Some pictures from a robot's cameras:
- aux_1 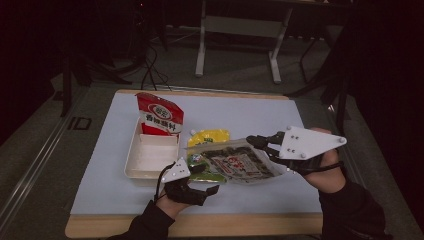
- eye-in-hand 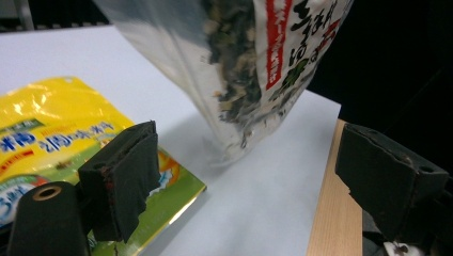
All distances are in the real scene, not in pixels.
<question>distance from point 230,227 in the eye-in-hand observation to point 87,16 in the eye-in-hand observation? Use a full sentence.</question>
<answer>Taking depth into account, point 230,227 in the eye-in-hand observation and point 87,16 in the eye-in-hand observation are 2286 mm apart.</answer>
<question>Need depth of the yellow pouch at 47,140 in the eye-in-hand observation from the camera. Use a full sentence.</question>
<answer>The distance between the lens and the yellow pouch at 47,140 in the eye-in-hand observation is 185 mm.</answer>
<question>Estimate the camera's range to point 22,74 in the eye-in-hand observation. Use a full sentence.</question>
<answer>From the lens, point 22,74 in the eye-in-hand observation is about 283 mm away.</answer>
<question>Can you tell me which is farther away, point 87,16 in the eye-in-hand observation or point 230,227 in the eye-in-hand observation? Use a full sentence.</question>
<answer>For point 87,16 in the eye-in-hand observation versus point 230,227 in the eye-in-hand observation, the deeper object is point 87,16 in the eye-in-hand observation.</answer>
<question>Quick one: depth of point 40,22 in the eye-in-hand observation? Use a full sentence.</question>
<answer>The depth of point 40,22 in the eye-in-hand observation is 1737 mm.</answer>
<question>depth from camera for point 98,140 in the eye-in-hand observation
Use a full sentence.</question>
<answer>The camera is separated from point 98,140 in the eye-in-hand observation by 198 mm.</answer>
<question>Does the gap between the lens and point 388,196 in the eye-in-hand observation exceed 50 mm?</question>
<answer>yes</answer>
